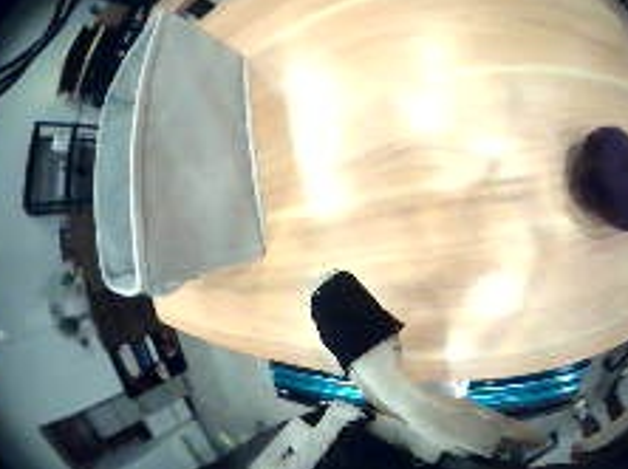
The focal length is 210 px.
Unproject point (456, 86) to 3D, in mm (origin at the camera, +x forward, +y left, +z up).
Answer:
(158, -142, 148)

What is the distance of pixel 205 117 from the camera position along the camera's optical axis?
0.203 m

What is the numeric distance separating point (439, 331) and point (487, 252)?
9.4 centimetres

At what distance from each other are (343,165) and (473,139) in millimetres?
135

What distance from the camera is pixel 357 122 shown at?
0.211 meters

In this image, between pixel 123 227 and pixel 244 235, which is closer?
pixel 244 235

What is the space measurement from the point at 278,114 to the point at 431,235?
0.772 ft

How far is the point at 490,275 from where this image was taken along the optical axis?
164mm

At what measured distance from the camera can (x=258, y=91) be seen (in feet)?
0.882

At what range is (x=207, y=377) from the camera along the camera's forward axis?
6.017 feet

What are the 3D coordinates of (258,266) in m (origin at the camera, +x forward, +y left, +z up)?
(0.293, 0.078, -0.046)

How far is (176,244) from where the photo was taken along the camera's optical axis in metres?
0.168

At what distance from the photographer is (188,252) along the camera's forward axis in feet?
0.581

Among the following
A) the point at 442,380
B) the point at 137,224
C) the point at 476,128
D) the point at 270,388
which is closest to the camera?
the point at 137,224

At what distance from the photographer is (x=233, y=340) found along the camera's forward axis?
34.1cm

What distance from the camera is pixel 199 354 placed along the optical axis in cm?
182.6

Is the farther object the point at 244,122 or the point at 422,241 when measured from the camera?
the point at 244,122

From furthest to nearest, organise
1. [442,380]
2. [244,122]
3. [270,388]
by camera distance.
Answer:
[270,388], [244,122], [442,380]

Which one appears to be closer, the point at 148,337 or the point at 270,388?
the point at 270,388

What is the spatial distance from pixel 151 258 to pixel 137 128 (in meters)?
0.111

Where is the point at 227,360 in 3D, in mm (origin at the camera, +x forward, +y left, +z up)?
(1588, 742, -1080)

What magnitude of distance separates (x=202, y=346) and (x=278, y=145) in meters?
2.185

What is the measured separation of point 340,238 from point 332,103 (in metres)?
0.157
